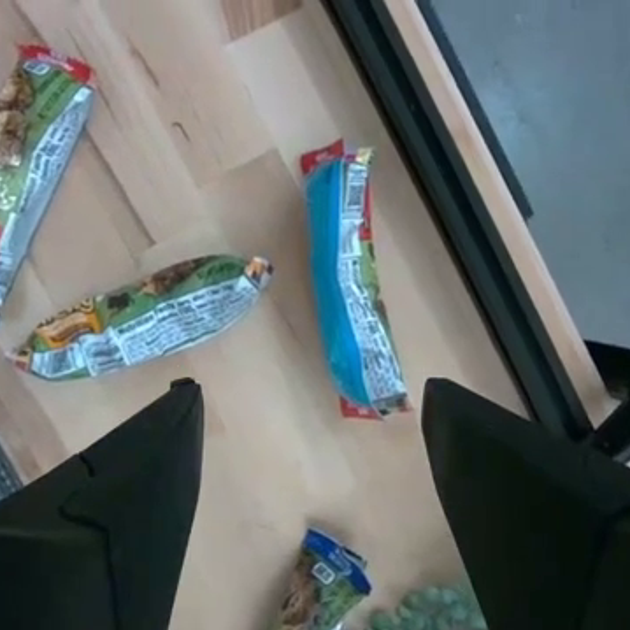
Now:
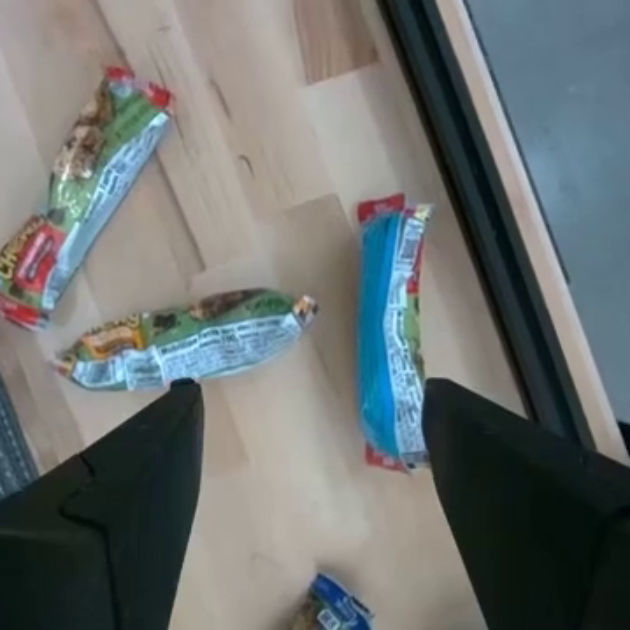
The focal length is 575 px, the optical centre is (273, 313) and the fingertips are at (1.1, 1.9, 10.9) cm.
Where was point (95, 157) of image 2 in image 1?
[21, 142]
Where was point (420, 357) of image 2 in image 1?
[381, 303]
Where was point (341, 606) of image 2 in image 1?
[334, 557]
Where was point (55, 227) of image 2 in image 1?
out of view
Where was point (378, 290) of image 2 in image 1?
[328, 241]
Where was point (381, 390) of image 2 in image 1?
[345, 341]
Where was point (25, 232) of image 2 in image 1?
out of view
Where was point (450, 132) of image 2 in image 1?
[383, 73]
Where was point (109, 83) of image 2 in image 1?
[25, 62]
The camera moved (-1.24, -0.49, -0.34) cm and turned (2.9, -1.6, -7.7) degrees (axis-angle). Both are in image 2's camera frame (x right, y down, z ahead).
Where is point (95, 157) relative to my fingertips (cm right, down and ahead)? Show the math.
Same point in image 1: (21, 142)
Lens distortion: small
With the camera's turn undone = (21, 142) rotated by (-2.9, 1.6, 7.7) degrees = (66, 145)
Disparity in x = 66 - 95 = -29 px
Pixels from centre = 66 - 273 = -207 px
Depth = (focal length * move right - pixels from centre * move ahead) / disparity = (575 * (-1.24) - (-207) * (-0.34)) / (-29) = (-713 - 70.38) / (-29) = -783.38 / (-29) = 27.0 cm
Right of the camera = (x - centre x) * depth / focal length = (95 - 273) * 27.0 / 575 = -8.4 cm
Down from the camera = (y - centre y) * depth / focal length = (157 - 313) * 27.0 / 575 = -7.3 cm
From the fingertips = (right, down, depth) - fingertips = (-8.4, -7.3, 27.0) - (1.1, 1.9, 10.9) = (-9.5, -9.2, 16.1) cm
Between the fingers? no
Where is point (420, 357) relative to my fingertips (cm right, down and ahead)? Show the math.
Same point in image 1: (381, 303)
Lens distortion: small
With the camera's turn undone = (381, 303) rotated by (-2.9, 1.6, 7.7) degrees = (396, 348)
Disparity in x = 396 - 420 = -24 px
Pixels from centre = 396 - 273 = 123 px
Depth = (focal length * move right - pixels from centre * move ahead) / disparity = (575 * (-1.24) - 123 * (-0.34)) / (-24) = (-713 - (-41.82)) / (-24) = -671.18 / (-24) = 28.0 cm
Right of the camera = (x - centre x) * depth / focal length = (420 - 273) * 28.0 / 575 = 7.2 cm
Down from the camera = (y - centre y) * depth / focal length = (357 - 313) * 28.0 / 575 = 2.1 cm
From the fingertips = (right, down, depth) - fingertips = (7.2, 2.1, 28.0) - (1.1, 1.9, 10.9) = (6.1, 0.2, 17.1) cm
Between the fingers? no
